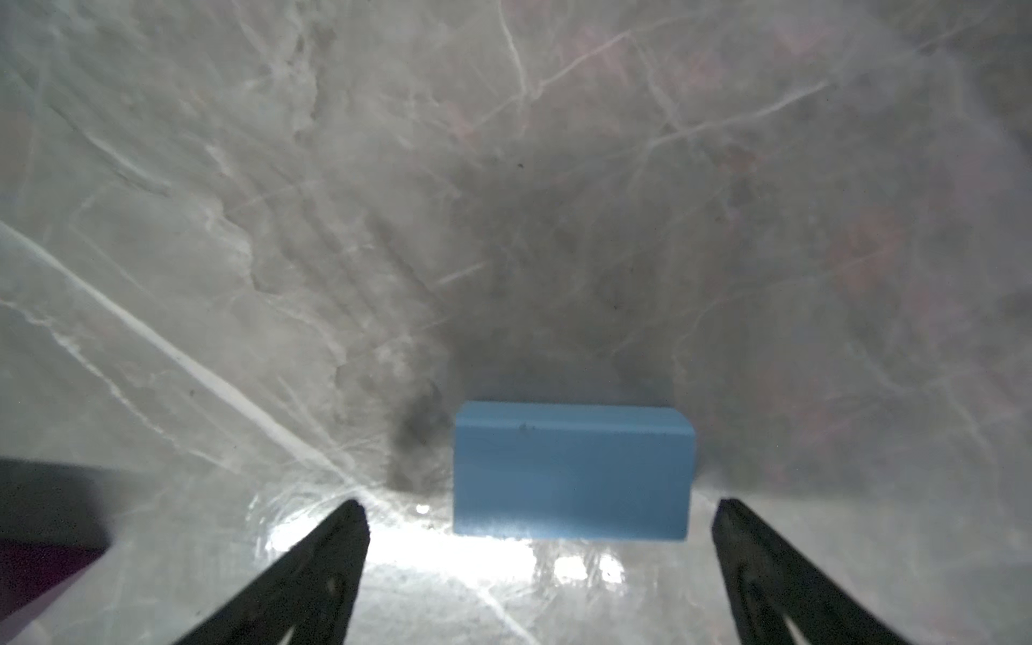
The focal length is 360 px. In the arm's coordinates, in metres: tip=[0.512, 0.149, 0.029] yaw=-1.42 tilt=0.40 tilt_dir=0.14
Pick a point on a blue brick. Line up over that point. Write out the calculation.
Blue brick: at (572, 474)
Where the gripper would land: (524, 524)
Gap right in the image ≈ 0.012 m
Gap up in the image ≈ 0.015 m
Image right, in the arm's axes = (cos(yaw), sin(yaw)) = (cos(-1.42), sin(-1.42)) = (0.150, -0.989)
Image up, in the arm's axes = (-sin(yaw), cos(yaw)) = (0.989, 0.150)
Move = gap right × image right + gap up × image up = 0.012 × (0.150, -0.989) + 0.015 × (0.989, 0.150) = (0.017, -0.010) m
New position = tip + move = (0.512, 0.149) + (0.017, -0.010) = (0.529, 0.139) m
Length of the move = √(0.017² + (-0.010)²) = 0.01972 m
Lined up before the move (within 0.02 m)? 0.01972 < 0.02, so yes
